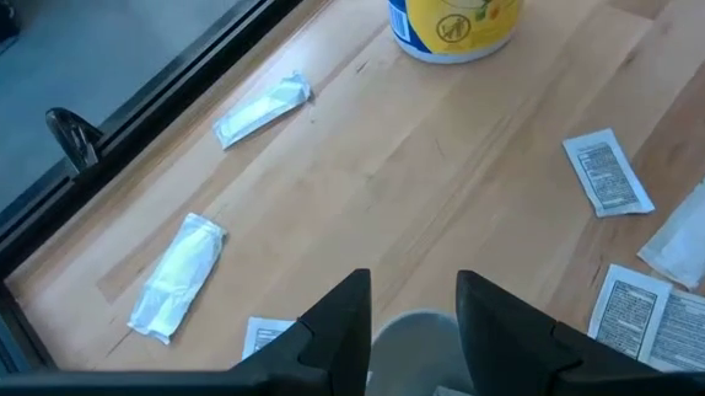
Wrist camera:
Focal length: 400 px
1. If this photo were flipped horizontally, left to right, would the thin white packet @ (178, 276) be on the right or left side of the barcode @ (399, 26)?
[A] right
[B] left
A
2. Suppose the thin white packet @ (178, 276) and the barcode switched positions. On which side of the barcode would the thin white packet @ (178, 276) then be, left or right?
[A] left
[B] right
B
